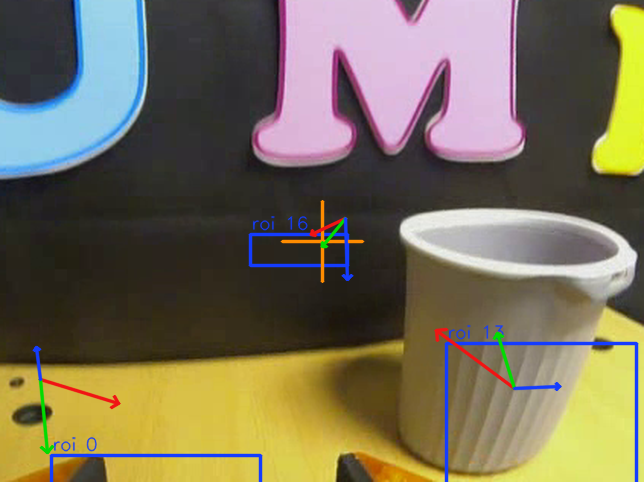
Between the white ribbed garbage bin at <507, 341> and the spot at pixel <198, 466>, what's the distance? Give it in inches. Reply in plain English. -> It's about 12.8 inches.
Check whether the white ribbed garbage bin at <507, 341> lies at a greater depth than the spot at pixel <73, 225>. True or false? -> False.
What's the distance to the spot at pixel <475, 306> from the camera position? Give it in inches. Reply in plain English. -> Roughly 15.3 inches.
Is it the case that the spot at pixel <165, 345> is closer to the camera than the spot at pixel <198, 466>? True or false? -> False.
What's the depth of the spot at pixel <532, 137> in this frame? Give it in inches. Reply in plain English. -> Around 22.7 inches.
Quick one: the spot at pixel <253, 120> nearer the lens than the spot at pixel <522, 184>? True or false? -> True.
